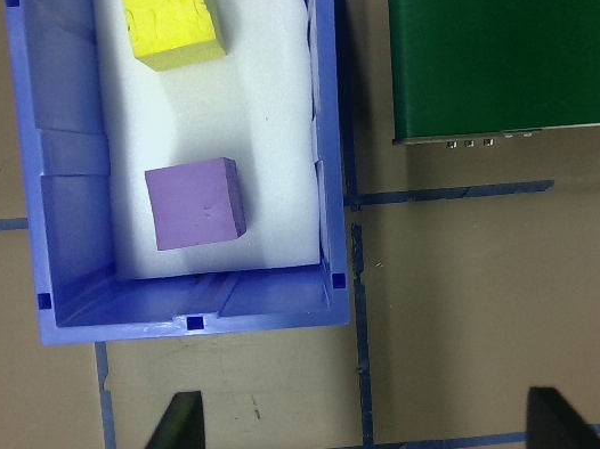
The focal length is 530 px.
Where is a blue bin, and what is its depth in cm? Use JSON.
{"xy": [84, 305], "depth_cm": 37.4}
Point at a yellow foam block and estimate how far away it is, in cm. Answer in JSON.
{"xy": [171, 18], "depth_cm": 36.5}
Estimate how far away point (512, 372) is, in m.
0.492
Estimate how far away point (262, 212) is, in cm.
43.9
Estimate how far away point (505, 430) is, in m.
0.497
